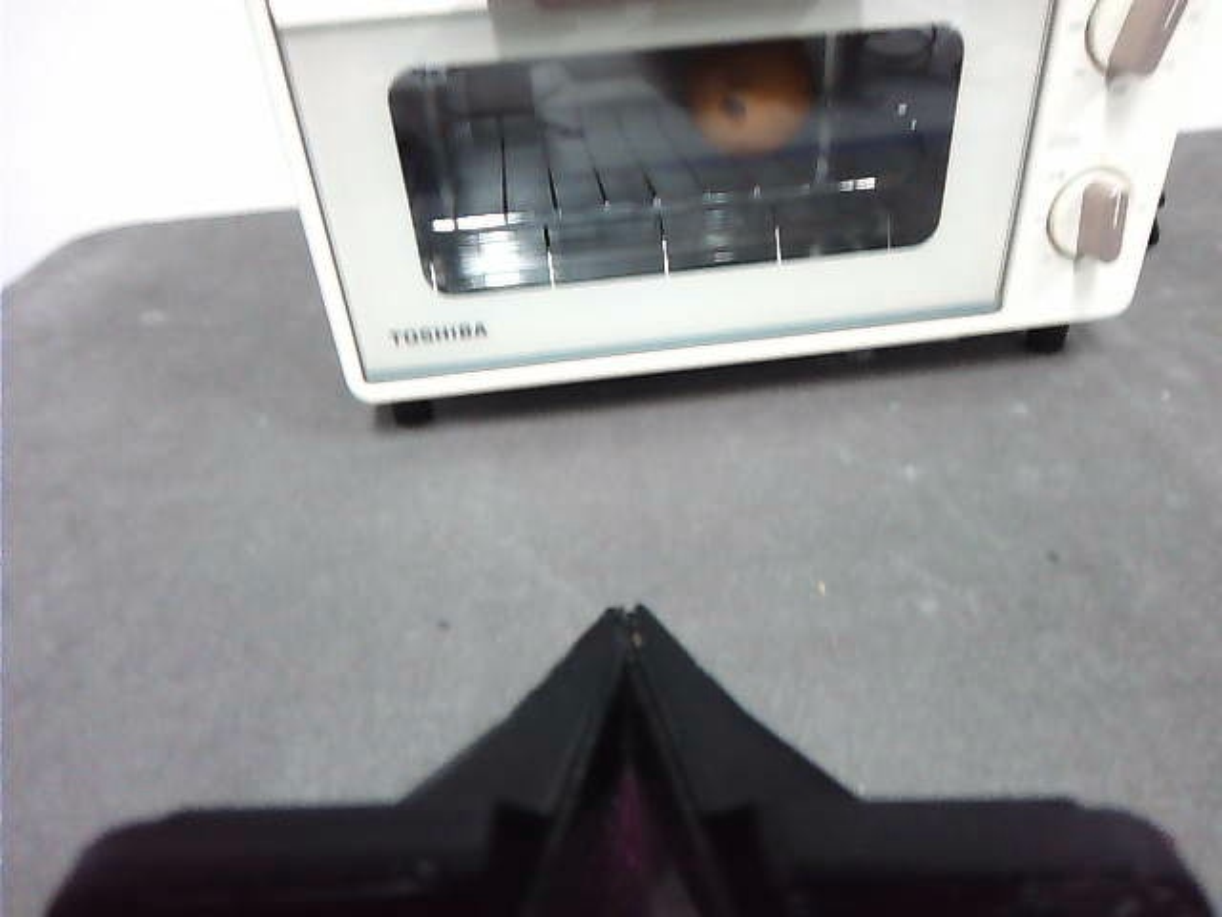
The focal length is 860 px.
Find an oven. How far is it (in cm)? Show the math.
Pixel: (669, 308)
Edge pixels: (300, 213), (1159, 213)
Size in pixels = 1159 - 300 = 859 px
Physical size: about 36.4 cm
Distance from the camera = focal length * physical size / size in pixels = 860 * 36.4 / 859 = 36.4 cm
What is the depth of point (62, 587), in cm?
33.6
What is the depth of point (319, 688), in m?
0.28
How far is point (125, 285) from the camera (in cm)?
60.3
